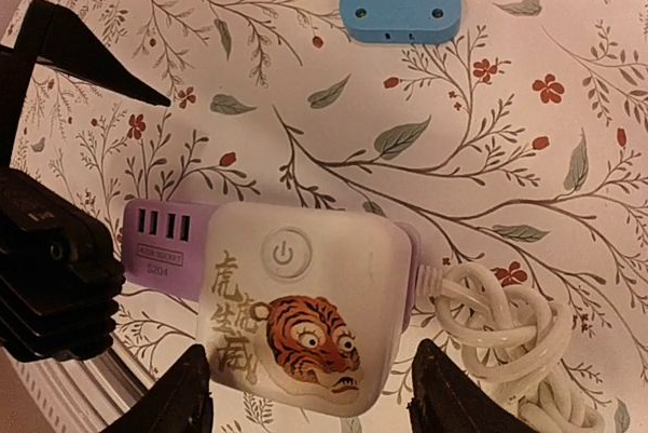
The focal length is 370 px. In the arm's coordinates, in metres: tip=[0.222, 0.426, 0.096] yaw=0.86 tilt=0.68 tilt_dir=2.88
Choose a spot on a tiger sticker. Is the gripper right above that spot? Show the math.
Tiger sticker: pixel (309, 356)
Spot straight below the gripper: (310, 361)
Gap right in the picture ≈ 0.003 m
Gap up in the picture ≈ 0.005 m
Picture right, in the arm's axes = (cos(yaw), sin(yaw)) = (cos(0.86), sin(0.86)) = (0.652, 0.758)
Picture up, in the arm's axes = (-sin(yaw), cos(yaw)) = (-0.758, 0.652)
Move = gap right * picture right + gap up * picture up = 0.003 * (0.652, 0.758) + 0.005 * (-0.758, 0.652) = (-0.002, 0.006) m
Goal = tip + move = (0.222, 0.426) + (-0.002, 0.006) = (0.220, 0.432) m
Length of the move = sqrt((-0.002)^2 + 0.006^2) = 0.006 m
Lined up (within 0.02 m)? 0.006 < 0.02, so yes
